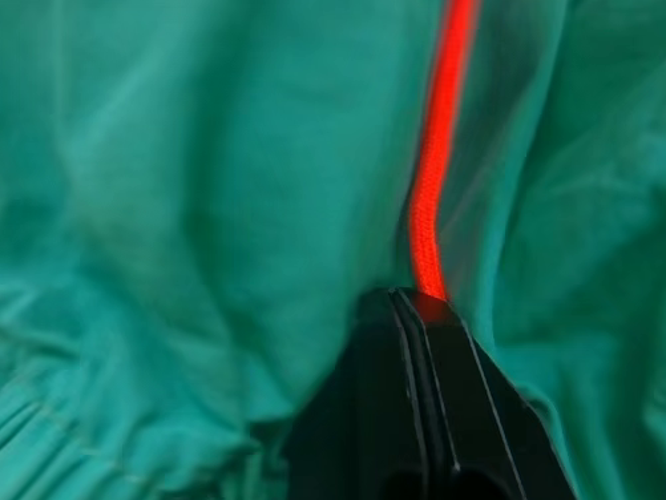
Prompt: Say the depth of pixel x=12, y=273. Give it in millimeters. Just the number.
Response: 80

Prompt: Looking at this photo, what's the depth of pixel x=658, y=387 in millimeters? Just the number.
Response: 78

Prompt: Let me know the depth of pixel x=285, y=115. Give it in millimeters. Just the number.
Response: 76

